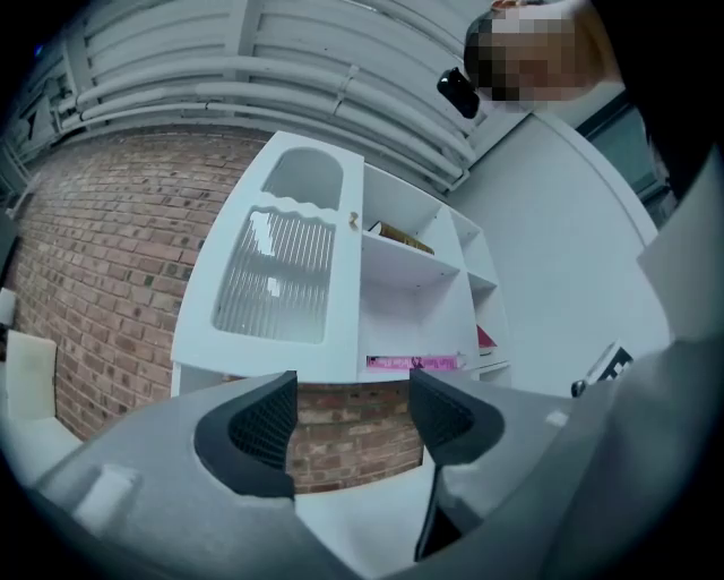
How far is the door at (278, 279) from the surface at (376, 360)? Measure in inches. 12.7
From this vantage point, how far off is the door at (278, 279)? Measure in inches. 11.1
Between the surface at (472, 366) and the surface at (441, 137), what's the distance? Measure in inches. 49.1
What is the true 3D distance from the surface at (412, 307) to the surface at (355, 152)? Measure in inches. 45.1
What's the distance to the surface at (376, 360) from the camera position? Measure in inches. 17.3
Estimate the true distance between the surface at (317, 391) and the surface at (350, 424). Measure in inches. 6.9
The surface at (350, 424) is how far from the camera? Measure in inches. 20.1
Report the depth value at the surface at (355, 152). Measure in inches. 41.5
